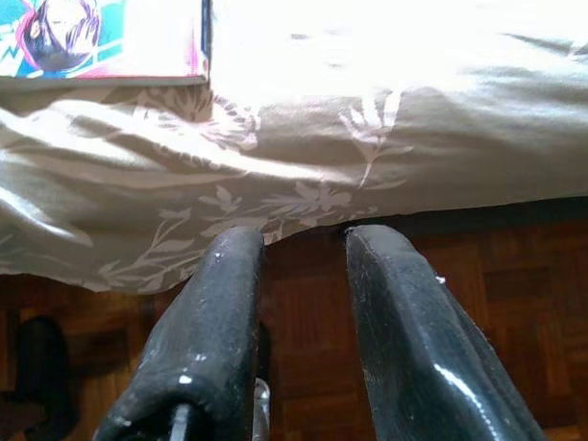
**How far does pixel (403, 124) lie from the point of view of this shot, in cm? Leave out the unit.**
29.7

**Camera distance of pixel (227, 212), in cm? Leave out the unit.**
32.9

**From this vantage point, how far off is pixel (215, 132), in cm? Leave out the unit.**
28.1

